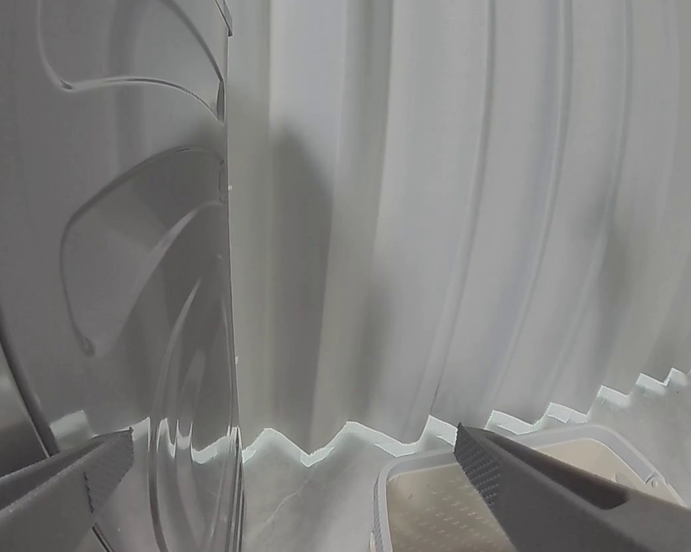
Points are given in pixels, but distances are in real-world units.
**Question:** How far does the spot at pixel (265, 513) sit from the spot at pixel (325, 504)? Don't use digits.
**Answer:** twelve centimetres

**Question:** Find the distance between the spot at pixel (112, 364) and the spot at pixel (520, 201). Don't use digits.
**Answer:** seventy-one centimetres

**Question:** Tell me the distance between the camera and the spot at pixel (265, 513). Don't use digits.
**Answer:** sixty-one centimetres

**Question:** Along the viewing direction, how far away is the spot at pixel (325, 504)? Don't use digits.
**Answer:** sixty-five centimetres

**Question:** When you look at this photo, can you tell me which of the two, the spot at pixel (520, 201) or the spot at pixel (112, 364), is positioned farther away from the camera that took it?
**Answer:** the spot at pixel (520, 201)

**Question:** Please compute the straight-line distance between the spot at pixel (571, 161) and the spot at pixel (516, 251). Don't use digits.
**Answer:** twenty-five centimetres

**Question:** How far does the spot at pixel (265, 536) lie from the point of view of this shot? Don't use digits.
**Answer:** fifty-six centimetres

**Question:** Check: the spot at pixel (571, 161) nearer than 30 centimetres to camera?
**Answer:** nope

